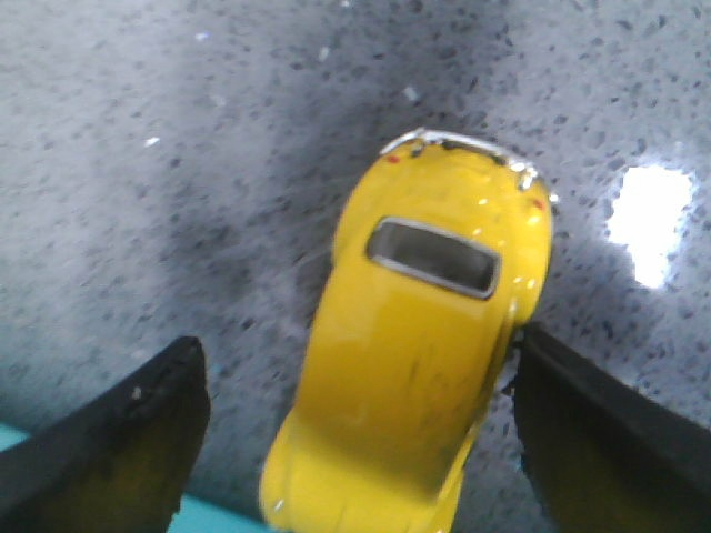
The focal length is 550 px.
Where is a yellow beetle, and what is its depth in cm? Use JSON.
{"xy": [442, 239], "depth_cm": 9.9}
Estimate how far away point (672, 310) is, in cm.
12.1
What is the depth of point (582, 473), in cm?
7.6
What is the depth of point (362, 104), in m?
0.132
